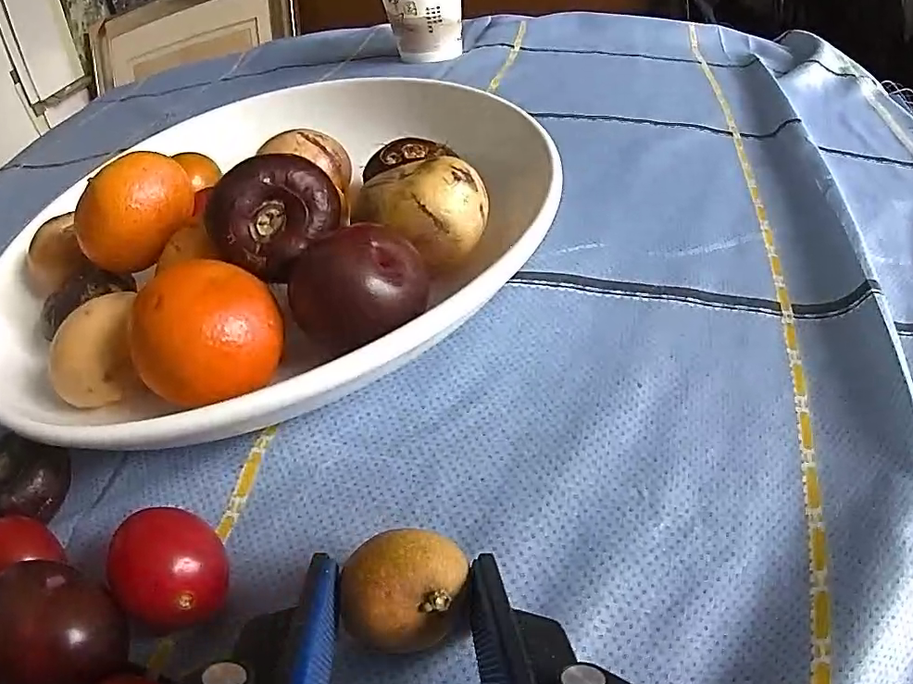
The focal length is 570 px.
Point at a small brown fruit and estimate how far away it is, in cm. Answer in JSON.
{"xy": [404, 590], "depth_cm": 11.0}
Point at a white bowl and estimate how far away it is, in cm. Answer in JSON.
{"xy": [494, 120], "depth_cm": 22.9}
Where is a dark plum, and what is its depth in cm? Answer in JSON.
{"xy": [50, 629], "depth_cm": 10.4}
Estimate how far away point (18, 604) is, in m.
0.10
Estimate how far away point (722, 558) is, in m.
0.12
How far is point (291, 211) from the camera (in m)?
0.16
